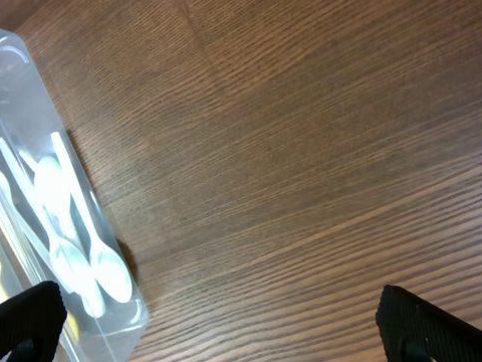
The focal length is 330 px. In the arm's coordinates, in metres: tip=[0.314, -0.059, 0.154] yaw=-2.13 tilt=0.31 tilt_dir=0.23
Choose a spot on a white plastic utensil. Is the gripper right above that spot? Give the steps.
White plastic utensil: at (69, 264)
Going straight down, the gripper lands at: (268, 181)
Offset right in the image ≈ -0.189 m
Offset up in the image ≈ -0.094 m
Image right, in the arm's axes = (cos(yaw), sin(yaw)) = (cos(-2.13), sin(-2.13)) = (-0.531, -0.848)
Image up, in the arm's axes = (-sin(yaw), cos(yaw)) = (0.848, -0.531)
Move = offset right × image right + offset up × image up = -0.189 × (-0.531, -0.848) + (-0.094) × (0.848, -0.531) = (0.021, 0.210) m
New position = tip + move = (0.314, -0.059) + (0.021, 0.210) = (0.335, 0.151) m
Length of the move = √(0.021² + 0.210²) = 0.211 m
Lined up (within 0.02 m)? 0.211 ≥ 0.02, so no
